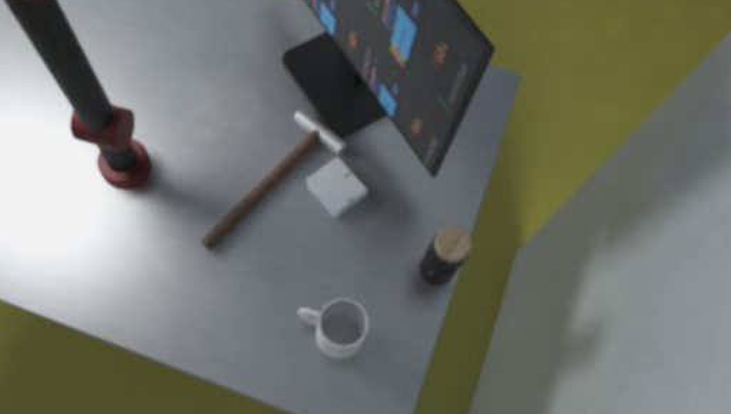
Is the box near column 336, row 186 more remote from the camera than the jar near column 445, row 255? (Y/N)
Y
Tell me if the spot at pixel column 108, row 63 is beyond 40 inches from the camera. (Y/N)
Y
From this vantage point, how far off is the monitor near column 379, row 30?
Roughly 41.5 inches from the viewpoint.
What is the distance between the camera and the hammer near column 275, row 175?
The hammer near column 275, row 175 sits about 46.6 inches away.
At what distance from the camera does the spot at pixel column 92, row 89 appear?
36.4 inches, roughly.
22 inches — is the spot at pixel column 271, row 212 closer than that to the camera? (Y/N)
N
